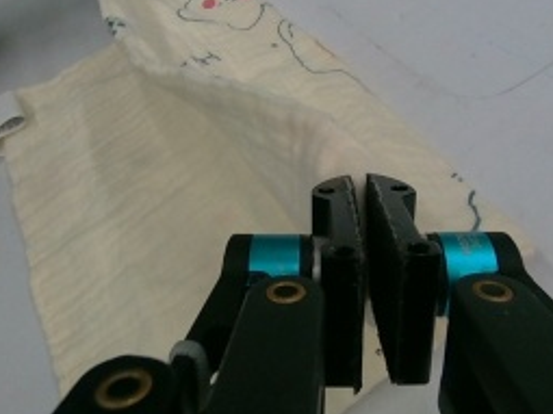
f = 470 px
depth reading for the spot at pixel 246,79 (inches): 10
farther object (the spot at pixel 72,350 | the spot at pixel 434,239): spot at pixel 72,350
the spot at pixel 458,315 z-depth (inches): 3
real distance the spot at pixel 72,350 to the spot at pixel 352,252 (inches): 7
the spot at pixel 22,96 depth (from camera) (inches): 14
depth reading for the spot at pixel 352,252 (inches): 3
